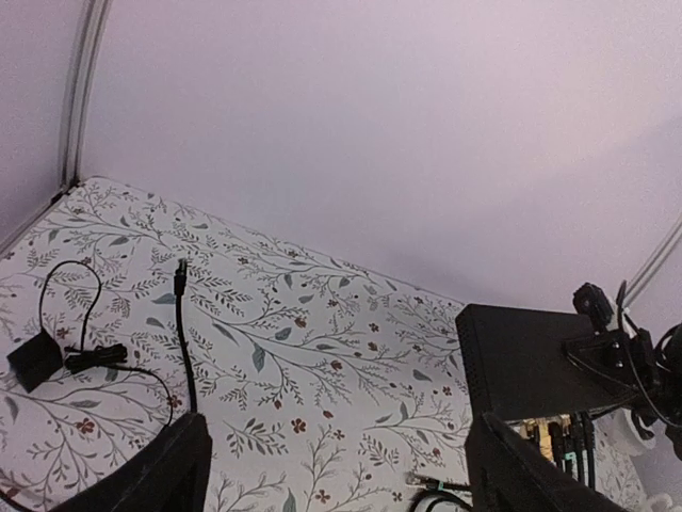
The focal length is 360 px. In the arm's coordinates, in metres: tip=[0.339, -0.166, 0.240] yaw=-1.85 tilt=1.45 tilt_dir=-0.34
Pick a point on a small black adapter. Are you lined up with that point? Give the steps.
Small black adapter: at (36, 360)
Spot straight below the gripper: below the picture
Gap right in the picture ≈ -0.183 m
Gap up in the picture ≈ 0.089 m
Picture right, in the arm's axes = (cos(yaw), sin(yaw)) = (cos(-1.85), sin(-1.85)) = (-0.276, -0.961)
Picture up, in the arm's axes = (-sin(yaw), cos(yaw)) = (0.961, -0.276)
Move = gap right × picture right + gap up × picture up = -0.183 × (-0.276, -0.961) + 0.089 × (0.961, -0.276) = (0.136, 0.151) m
Target = tip + move = (0.339, -0.166) + (0.136, 0.151) = (0.475, -0.015) m
Length of the move = √(0.136² + 0.151²) = 0.203 m
Lined up (within 0.02 m)? 0.203 ≥ 0.02, so no
